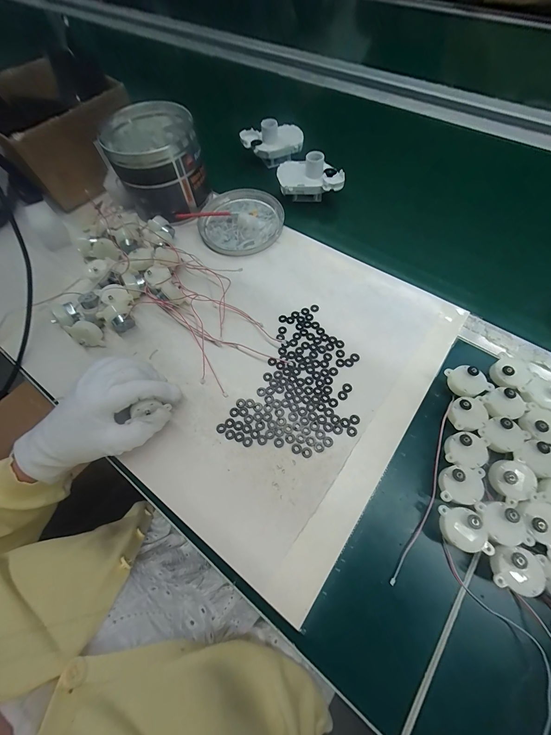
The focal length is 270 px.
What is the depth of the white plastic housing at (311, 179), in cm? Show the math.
Endpoints: (276, 176), (345, 176)
True size ≈ 10.7 cm
Apparent size = 345 - 276 = 69 px
Depth = focal length * true size / apparent size = 270 * 10.7 / 69 = 41.9 cm
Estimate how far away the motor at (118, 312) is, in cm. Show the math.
Endpoints: (118, 284), (118, 334)
True size ≈ 6.4 cm
Apparent size = 334 - 284 = 50 px
Depth = focal length * true size / apparent size = 270 * 6.4 / 50 = 34.6 cm
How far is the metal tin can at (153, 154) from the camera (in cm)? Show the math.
Endpoints: (129, 105), (174, 220)
True size ≈ 18.8 cm
Apparent size = sqrt((174 - 129)^2 + (220 - 105)^2) = 123 px
Depth = focal length * true size / apparent size = 270 * 18.8 / 123 = 41.3 cm
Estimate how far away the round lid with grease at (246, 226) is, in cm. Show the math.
Endpoints: (197, 223), (284, 222)
True size ≈ 13.5 cm
Apparent size = sqrt((284 - 197)^2 + (223 - 222)^2) = 87 px
Depth = focal length * true size / apparent size = 270 * 13.5 / 87 = 41.9 cm
